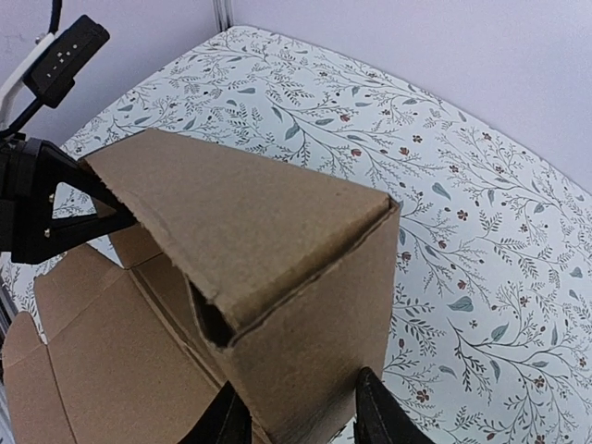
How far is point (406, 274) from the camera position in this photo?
0.342 m

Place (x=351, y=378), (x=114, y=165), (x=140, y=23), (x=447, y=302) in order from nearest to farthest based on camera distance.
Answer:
(x=351, y=378) < (x=114, y=165) < (x=447, y=302) < (x=140, y=23)

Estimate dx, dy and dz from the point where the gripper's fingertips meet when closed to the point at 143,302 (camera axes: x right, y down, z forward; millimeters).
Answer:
(-103, 2, 95)

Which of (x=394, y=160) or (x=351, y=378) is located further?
(x=394, y=160)

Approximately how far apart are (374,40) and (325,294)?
1.928 feet

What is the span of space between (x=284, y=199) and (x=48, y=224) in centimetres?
15.7

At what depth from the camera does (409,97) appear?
50.9 centimetres

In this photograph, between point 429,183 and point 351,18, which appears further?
point 351,18

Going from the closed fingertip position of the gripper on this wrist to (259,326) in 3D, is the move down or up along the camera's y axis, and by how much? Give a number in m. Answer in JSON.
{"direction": "up", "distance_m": 0.034}

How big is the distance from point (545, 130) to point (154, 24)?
30.71 inches

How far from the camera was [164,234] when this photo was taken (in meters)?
0.069

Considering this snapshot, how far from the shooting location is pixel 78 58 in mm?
125

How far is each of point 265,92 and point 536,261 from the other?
498mm

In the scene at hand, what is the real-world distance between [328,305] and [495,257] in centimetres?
38.2

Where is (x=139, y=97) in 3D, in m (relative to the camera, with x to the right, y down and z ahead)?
(-0.294, -0.228, 0.507)

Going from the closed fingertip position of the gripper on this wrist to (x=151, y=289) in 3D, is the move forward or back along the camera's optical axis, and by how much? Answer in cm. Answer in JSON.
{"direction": "forward", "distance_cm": 10.0}

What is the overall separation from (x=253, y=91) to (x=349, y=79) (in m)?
0.174

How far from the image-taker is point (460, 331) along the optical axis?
0.306 m

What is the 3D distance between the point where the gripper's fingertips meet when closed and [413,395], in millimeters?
250

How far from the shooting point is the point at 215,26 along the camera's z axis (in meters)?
0.669

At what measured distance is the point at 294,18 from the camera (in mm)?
573

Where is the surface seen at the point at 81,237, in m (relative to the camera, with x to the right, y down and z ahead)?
(-0.136, 0.011, 0.168)

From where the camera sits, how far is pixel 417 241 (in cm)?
36.3

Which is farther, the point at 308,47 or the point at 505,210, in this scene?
the point at 308,47

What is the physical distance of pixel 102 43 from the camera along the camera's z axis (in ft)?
0.432

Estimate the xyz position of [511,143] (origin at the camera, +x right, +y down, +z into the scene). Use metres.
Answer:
(0.382, -0.136, 0.464)

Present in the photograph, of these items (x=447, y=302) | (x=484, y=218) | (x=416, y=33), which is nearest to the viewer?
(x=447, y=302)
